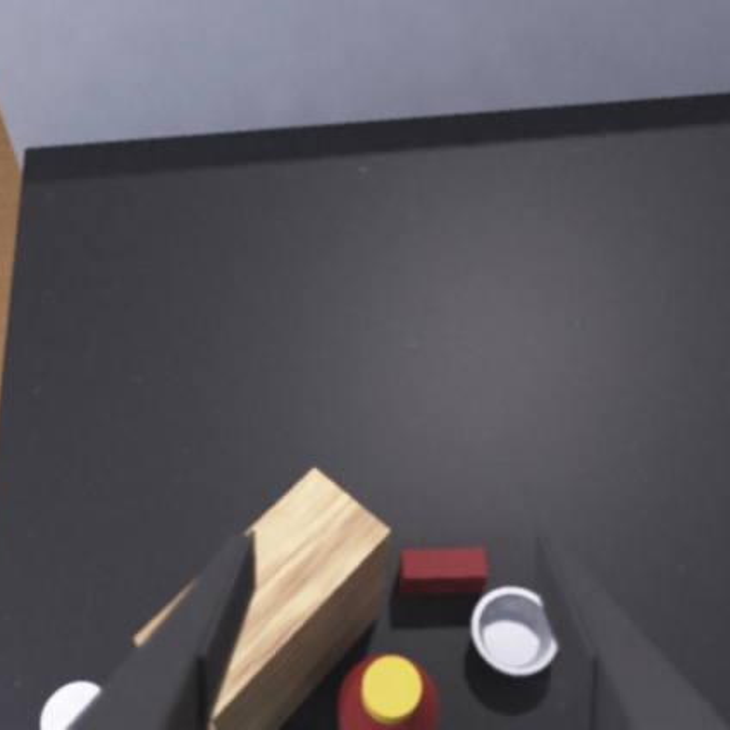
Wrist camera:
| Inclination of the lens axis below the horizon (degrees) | 54 deg |
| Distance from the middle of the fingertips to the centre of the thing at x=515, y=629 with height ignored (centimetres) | 17.7 cm |
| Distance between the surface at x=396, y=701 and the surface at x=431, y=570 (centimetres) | 13.8 cm |
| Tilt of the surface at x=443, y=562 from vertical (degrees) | 90 deg |
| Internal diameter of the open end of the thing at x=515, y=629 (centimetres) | 4.8 cm |
